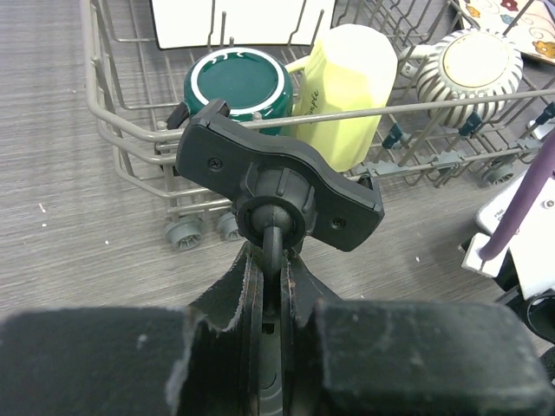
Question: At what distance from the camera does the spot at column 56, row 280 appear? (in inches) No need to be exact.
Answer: Roughly 11 inches.

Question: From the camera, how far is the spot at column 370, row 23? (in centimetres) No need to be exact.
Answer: Roughly 53 centimetres.

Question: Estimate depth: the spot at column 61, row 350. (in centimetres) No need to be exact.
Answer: Roughly 3 centimetres.

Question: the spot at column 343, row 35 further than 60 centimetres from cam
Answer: No.

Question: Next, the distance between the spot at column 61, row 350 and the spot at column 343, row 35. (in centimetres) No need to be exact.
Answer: Roughly 29 centimetres.

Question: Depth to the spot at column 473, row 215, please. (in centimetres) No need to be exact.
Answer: Roughly 40 centimetres.

